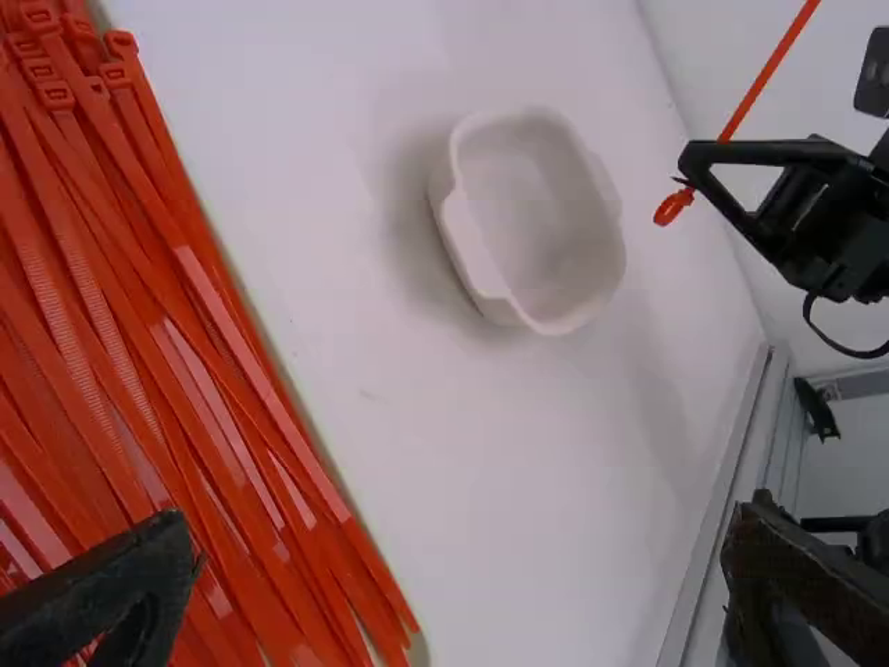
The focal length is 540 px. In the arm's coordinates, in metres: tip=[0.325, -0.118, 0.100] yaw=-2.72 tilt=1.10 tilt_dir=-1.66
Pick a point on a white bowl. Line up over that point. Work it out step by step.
White bowl: pixel (525, 202)
Where the gripper would land: (182, 560)
Offset right in the picture ≈ 0.199 m
Offset up in the picture ≈ 0.260 m
Picture right, in the arm's axes = (cos(yaw), sin(yaw)) = (cos(-2.72), sin(-2.72)) = (-0.912, -0.409)
Picture up, in the arm's axes = (-sin(yaw), cos(yaw)) = (0.409, -0.912)
Move = offset right × picture right + offset up × picture up = 0.199 × (-0.912, -0.409) + 0.260 × (0.409, -0.912) = (-0.075, -0.319) m
Goal = tip + move = (0.325, -0.118) + (-0.075, -0.319) = (0.250, -0.437) m
Length of the move = √((-0.075)² + (-0.319)²) = 0.328 m
Already lined up (within 0.02 m)? 0.328 ≥ 0.02, so no
